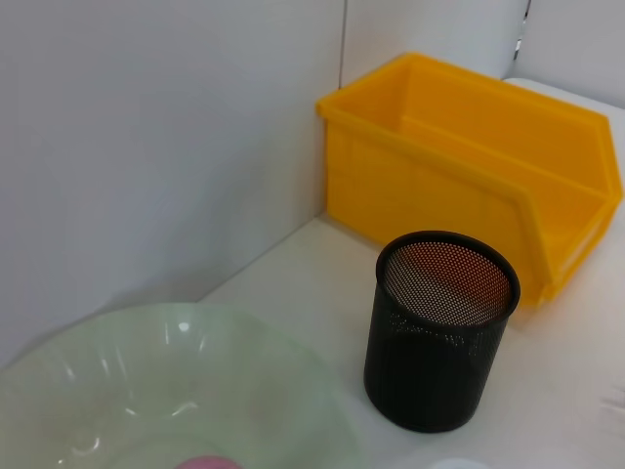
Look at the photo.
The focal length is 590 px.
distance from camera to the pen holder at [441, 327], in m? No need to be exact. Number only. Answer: 0.32
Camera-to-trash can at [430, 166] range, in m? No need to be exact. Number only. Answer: 0.44
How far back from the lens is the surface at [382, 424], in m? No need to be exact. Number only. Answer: 0.39
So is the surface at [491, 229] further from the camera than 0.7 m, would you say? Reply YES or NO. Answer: NO
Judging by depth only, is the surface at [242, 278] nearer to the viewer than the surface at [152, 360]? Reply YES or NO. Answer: NO
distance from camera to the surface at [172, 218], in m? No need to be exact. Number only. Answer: 0.41
